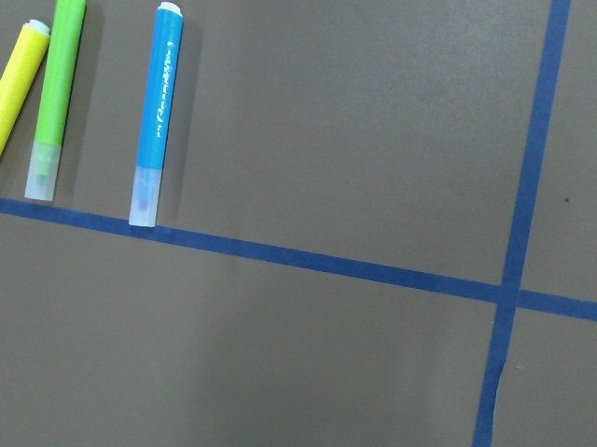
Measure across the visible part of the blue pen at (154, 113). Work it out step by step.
True size ~ 1.4 cm
Edge pixels: (143, 112), (168, 116)
Size in the image = sqrt((168 - 143)**2 + (116 - 112)**2) = 25 px
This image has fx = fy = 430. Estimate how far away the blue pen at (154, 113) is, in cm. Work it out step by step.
Depth = focal length * true size / size in the image = 430 * 1.4 / 25 = 24.1 cm
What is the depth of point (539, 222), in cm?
23.5
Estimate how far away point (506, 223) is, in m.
0.238
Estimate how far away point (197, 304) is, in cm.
26.2
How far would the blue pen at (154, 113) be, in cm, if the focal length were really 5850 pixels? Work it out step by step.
Depth = focal length * true size / size in the image = 5850 * 1.4 / 25 = 327.6 cm
